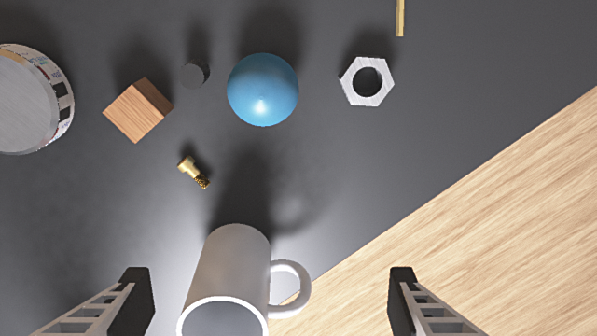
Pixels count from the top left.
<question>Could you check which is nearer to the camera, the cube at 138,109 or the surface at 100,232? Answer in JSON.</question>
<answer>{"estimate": "cube at 138,109"}</answer>
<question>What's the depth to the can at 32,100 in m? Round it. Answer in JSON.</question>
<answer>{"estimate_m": 0.33}</answer>
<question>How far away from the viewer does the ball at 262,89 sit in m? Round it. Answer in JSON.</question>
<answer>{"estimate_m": 0.31}</answer>
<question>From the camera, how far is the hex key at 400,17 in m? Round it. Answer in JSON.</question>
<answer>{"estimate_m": 0.34}</answer>
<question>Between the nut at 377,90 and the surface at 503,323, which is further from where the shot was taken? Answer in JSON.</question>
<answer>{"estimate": "surface at 503,323"}</answer>
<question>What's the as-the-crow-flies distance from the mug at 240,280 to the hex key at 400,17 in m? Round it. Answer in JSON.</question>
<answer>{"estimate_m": 0.24}</answer>
